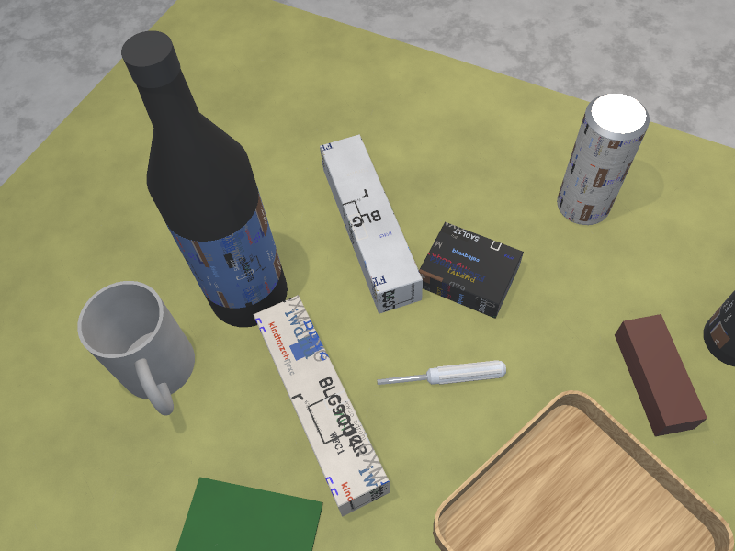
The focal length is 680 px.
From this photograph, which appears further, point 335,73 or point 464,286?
point 335,73

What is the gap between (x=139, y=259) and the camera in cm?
68.6

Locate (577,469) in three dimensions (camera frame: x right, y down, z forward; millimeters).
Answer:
(172, 159, 560)

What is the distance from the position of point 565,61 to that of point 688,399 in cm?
164.4

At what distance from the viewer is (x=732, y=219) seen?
2.220ft

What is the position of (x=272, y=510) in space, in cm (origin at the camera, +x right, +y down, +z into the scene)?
(-7.7, 19.1, 55.5)

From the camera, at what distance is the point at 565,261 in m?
0.662

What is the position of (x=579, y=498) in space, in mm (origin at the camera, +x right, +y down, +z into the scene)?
(170, 179, 549)

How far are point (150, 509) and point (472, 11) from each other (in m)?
1.929

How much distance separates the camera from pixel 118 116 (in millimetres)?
785

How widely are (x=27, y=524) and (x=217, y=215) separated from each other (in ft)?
1.021

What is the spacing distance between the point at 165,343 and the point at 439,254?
0.257m

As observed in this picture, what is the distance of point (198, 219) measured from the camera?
1.598 feet

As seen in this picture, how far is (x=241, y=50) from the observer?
829 mm

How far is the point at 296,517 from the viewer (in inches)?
21.71

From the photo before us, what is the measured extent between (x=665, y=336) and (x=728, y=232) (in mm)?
158

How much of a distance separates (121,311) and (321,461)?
21.8 cm

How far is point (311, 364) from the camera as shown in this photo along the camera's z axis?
0.578 metres

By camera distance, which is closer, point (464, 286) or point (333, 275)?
point (464, 286)

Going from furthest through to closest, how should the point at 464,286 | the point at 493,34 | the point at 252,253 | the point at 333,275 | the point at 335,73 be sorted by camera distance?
the point at 493,34 → the point at 335,73 → the point at 333,275 → the point at 464,286 → the point at 252,253

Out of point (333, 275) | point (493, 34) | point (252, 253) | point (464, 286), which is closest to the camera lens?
point (252, 253)

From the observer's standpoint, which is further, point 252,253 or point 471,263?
point 471,263

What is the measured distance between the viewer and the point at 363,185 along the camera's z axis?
26.31 inches
